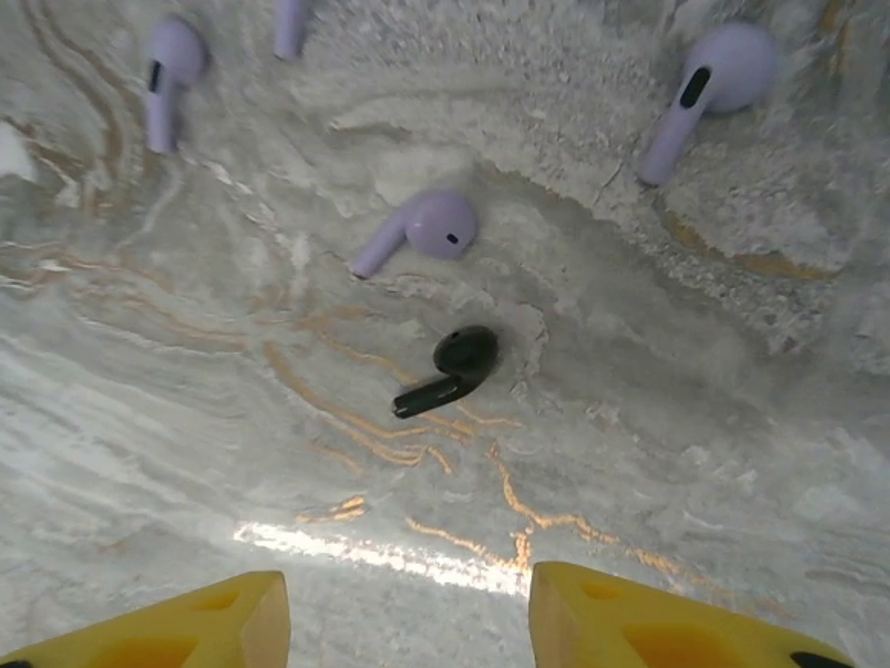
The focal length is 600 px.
* **the loose black earbud at (449, 370) distance along gripper axis:** 5 centimetres
* **side shift to align with the loose black earbud at (449, 370):** Right by 1 centimetre
